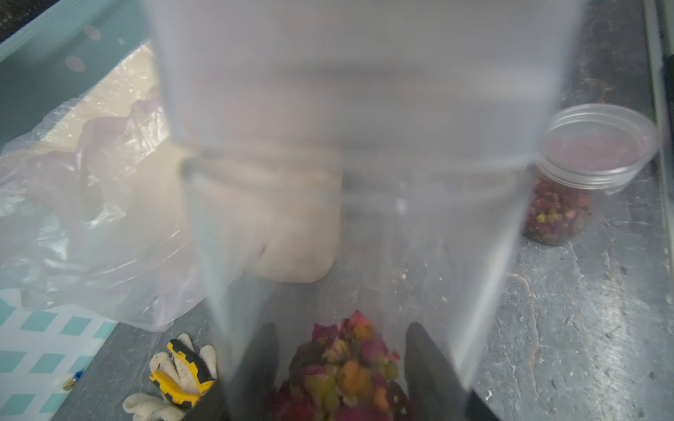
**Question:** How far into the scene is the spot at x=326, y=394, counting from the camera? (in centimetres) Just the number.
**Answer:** 6.9

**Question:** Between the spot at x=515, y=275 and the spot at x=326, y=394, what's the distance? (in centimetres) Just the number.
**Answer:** 26.3

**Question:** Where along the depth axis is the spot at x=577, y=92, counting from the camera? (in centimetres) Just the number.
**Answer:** 33.2

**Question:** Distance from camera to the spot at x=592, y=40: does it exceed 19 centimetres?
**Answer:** Yes

